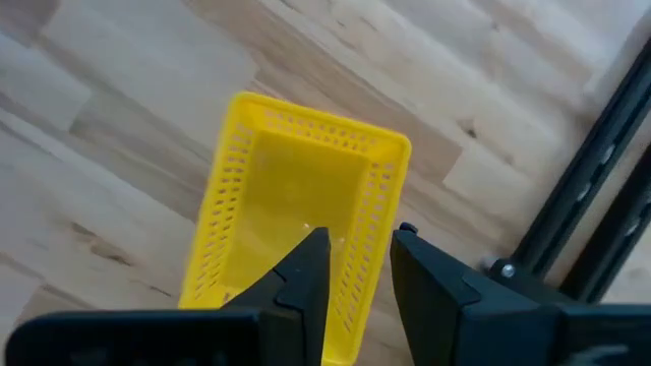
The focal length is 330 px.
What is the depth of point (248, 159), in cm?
24.4
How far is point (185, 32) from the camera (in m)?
0.242
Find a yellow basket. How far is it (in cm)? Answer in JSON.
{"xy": [295, 203], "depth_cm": 25.6}
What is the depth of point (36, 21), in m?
0.230
